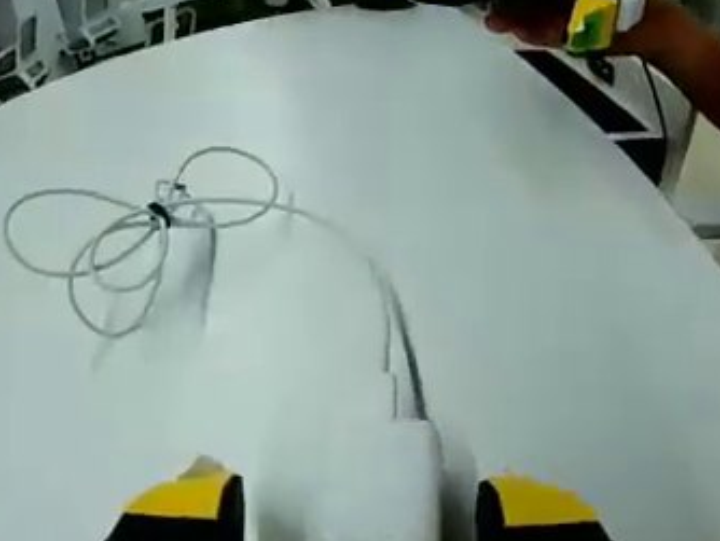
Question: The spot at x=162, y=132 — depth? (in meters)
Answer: 0.36

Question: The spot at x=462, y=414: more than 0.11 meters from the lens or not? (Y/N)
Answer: Y

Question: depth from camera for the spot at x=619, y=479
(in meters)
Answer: 0.12

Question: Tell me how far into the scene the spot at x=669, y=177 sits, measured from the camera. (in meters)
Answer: 0.46

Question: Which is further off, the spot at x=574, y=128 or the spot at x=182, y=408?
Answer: spot at x=574, y=128

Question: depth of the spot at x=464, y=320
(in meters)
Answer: 0.18

